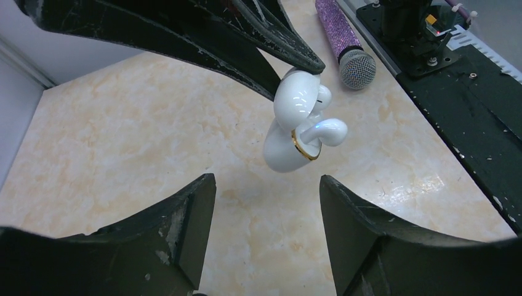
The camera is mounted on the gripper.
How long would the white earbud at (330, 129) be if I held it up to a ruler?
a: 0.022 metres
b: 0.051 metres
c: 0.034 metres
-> a
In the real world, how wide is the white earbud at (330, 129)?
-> 0.012 metres.
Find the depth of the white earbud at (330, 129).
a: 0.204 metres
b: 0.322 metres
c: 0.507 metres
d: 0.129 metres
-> d
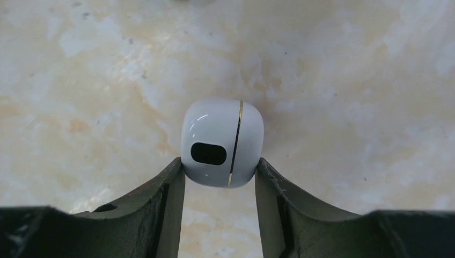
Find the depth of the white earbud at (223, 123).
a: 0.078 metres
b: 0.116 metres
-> b
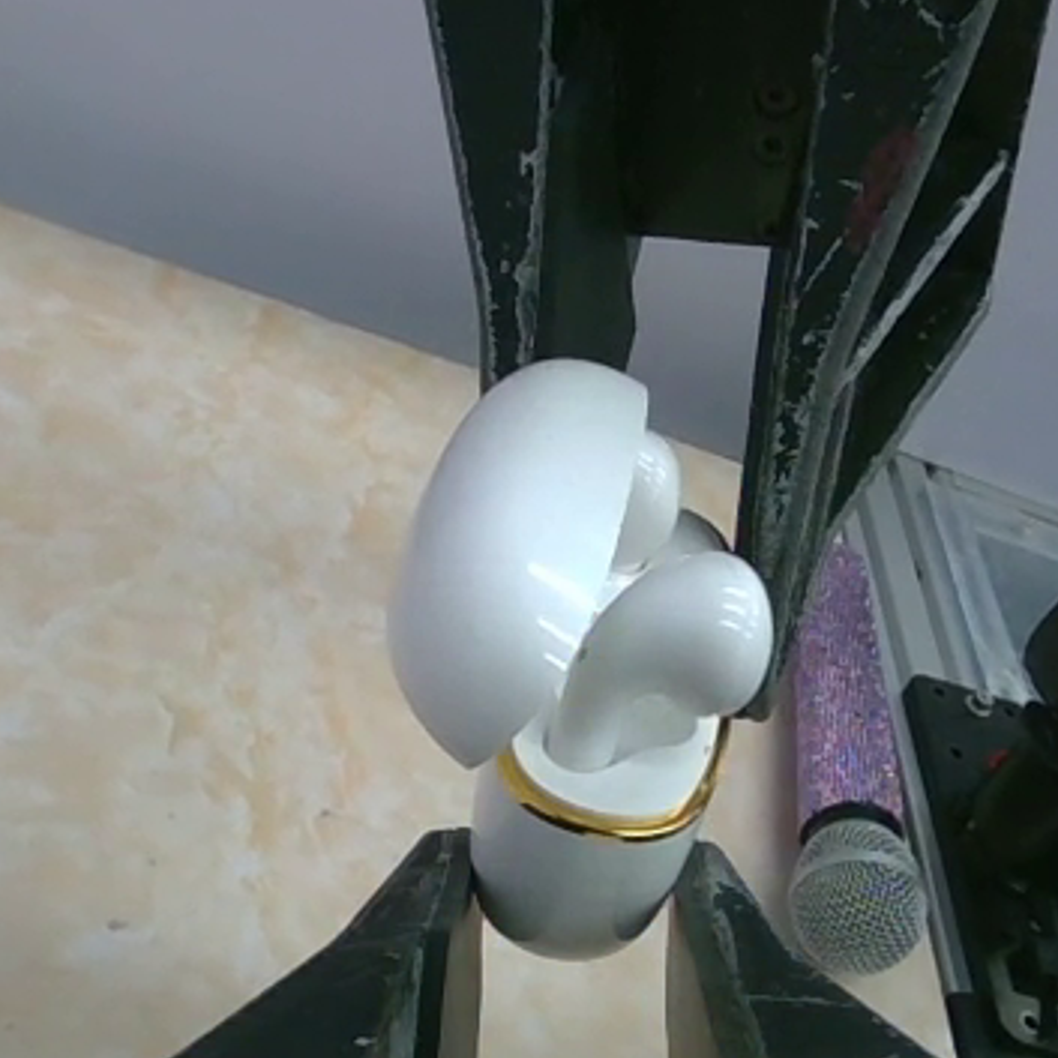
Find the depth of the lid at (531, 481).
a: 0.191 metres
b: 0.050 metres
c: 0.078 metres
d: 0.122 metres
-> d
